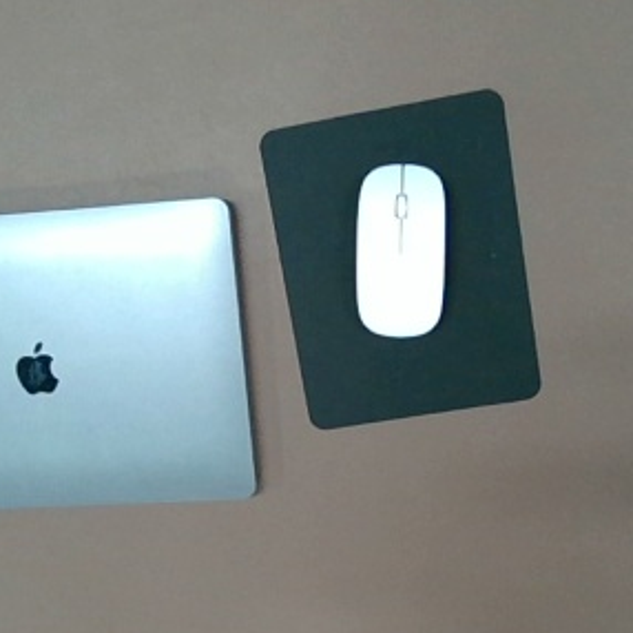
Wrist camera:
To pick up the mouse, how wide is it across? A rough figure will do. ~6 centimeters.
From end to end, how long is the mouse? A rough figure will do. ~11 centimeters.
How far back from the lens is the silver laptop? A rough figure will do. ~61 centimeters.
